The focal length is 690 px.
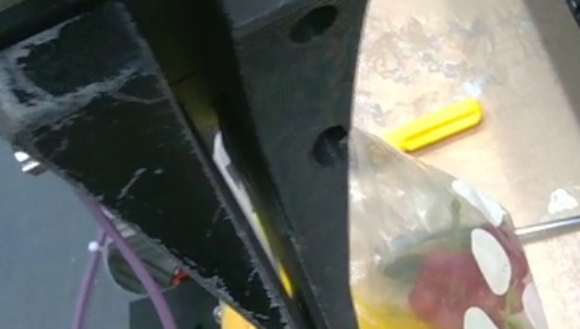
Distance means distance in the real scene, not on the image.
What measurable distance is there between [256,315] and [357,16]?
6.8 cm

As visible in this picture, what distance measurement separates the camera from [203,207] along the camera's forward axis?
0.119 m

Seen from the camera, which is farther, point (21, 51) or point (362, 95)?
point (362, 95)

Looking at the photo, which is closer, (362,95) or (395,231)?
(395,231)

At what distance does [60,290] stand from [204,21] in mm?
499

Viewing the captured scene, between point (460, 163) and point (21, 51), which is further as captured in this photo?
point (460, 163)

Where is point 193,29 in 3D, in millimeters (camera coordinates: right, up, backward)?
(-15, 21, -109)

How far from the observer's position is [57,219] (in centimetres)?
59.7

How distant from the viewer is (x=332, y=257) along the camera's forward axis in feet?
0.460

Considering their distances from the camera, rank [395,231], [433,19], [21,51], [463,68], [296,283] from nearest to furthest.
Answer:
1. [21,51]
2. [296,283]
3. [395,231]
4. [463,68]
5. [433,19]

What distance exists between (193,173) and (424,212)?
0.526 ft

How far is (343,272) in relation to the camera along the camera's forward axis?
0.471 feet

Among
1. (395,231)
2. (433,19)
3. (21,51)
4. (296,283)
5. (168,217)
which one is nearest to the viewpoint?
(21,51)

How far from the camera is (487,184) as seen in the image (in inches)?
17.89

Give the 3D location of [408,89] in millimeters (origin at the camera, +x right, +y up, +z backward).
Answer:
(89, 56, -519)

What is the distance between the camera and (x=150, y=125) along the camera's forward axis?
0.099m

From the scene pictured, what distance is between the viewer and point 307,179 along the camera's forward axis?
0.418 ft

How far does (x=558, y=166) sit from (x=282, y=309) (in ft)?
1.136

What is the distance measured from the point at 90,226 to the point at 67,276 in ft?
0.146

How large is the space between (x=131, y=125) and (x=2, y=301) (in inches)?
21.46

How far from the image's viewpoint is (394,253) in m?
0.239

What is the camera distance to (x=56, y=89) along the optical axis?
88mm

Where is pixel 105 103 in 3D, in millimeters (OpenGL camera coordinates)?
(-24, 8, -91)
